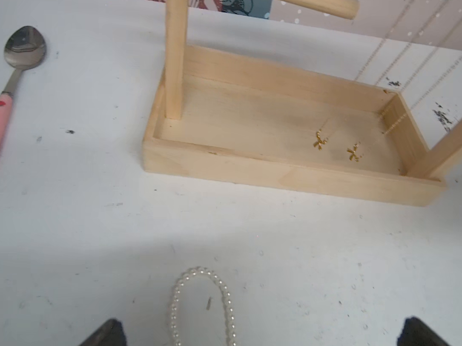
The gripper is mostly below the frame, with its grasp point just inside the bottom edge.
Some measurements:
Query: Along the gripper frame's vertical axis, how far is the spoon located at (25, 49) from where the gripper points?
Result: Up 5.8 cm.
Query: In gripper-forward terms, how far away is the spoon from the tips?
Result: 24.6 cm.
Query: distance left right from fingers to the spoon?
Result: Left 23.7 cm.
